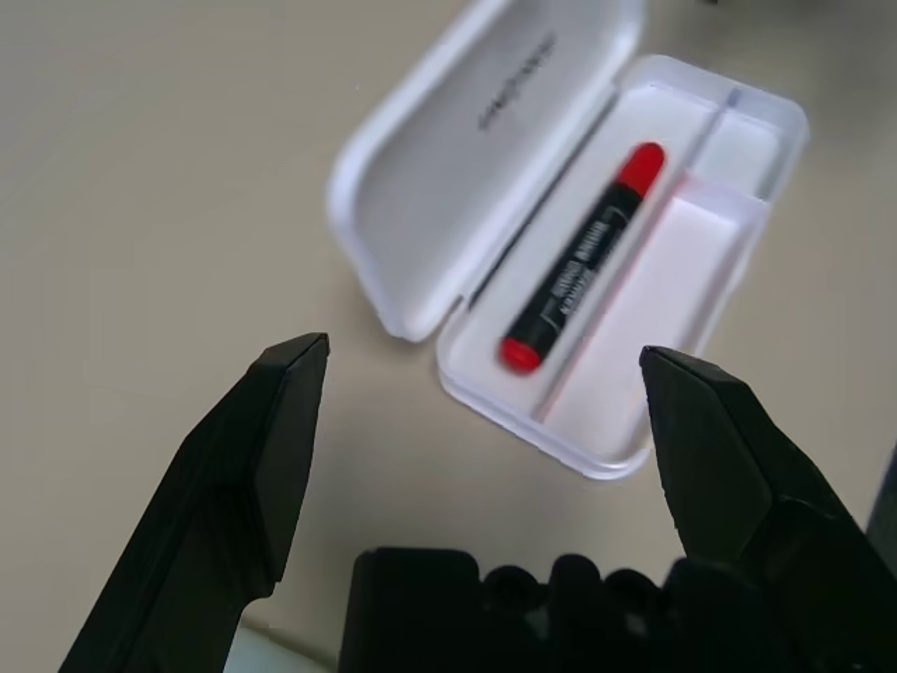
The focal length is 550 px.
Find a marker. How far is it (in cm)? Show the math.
Pixel: (540, 323)
Opposite edges: (568, 246), (600, 268)
Span in pixels = sqrt((600 - 568)^2 + (268 - 246)^2) = 39 px
Real span: about 1.6 cm
Distance = focal length * real span / span in pixels = 550 * 1.6 / 39 = 22.6 cm
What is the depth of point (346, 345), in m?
0.224
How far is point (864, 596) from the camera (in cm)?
6.4
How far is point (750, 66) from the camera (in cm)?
28.0
